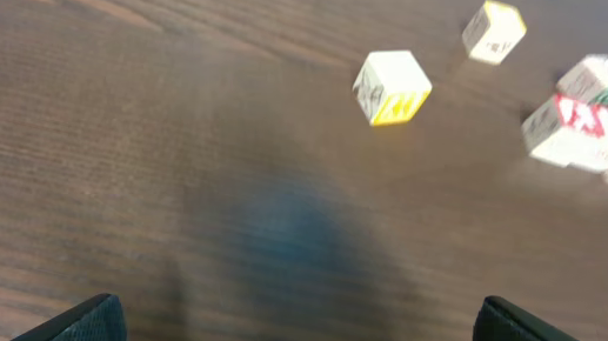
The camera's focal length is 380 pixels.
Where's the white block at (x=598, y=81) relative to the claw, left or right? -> Right, as far as I can tell.
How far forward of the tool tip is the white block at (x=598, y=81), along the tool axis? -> 214 millimeters more.
